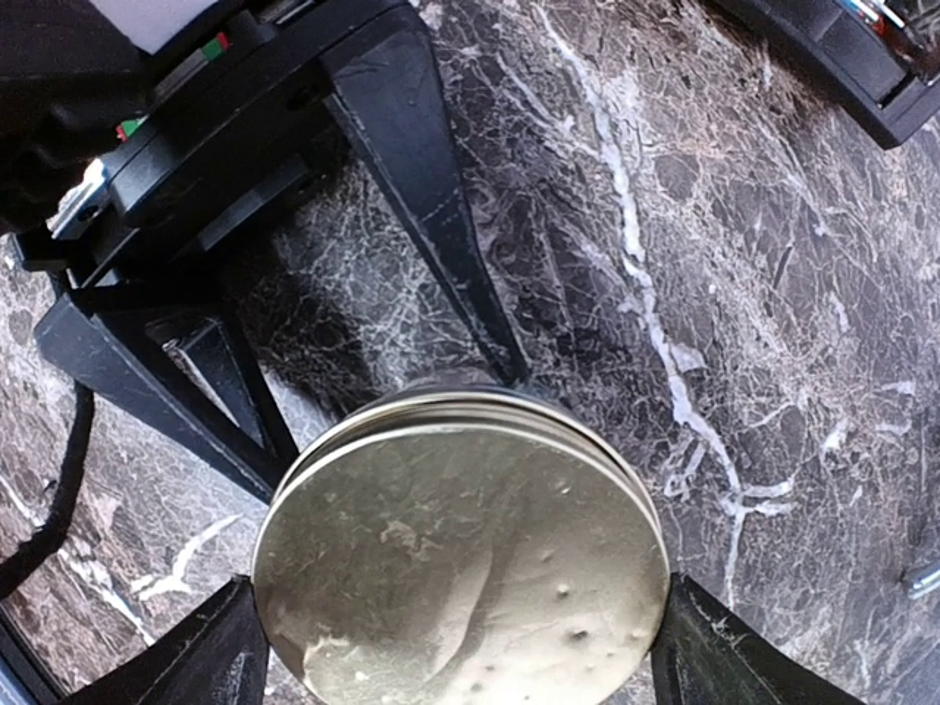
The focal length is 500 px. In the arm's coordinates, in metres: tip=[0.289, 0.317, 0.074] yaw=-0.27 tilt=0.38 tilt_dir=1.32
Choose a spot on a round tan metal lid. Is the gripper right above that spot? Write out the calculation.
Round tan metal lid: pixel (464, 558)
Spot straight below the gripper: (457, 608)
Offset right in the image: about 0.002 m
Offset up in the image: about 0.016 m
Image right, in the arm's axes = (cos(yaw), sin(yaw)) = (cos(-0.27), sin(-0.27)) = (0.964, -0.267)
Image up, in the arm's axes = (-sin(yaw), cos(yaw)) = (0.267, 0.964)
Move = offset right * image right + offset up * image up = 0.002 * (0.964, -0.267) + 0.016 * (0.267, 0.964) = (0.006, 0.015) m
Goal = tip + move = (0.289, 0.317) + (0.006, 0.015) = (0.295, 0.332) m
Length of the move = sqrt(0.006^2 + 0.015^2) = 0.016 m
Lined up (within 0.02 m)? 0.016 < 0.02, so yes
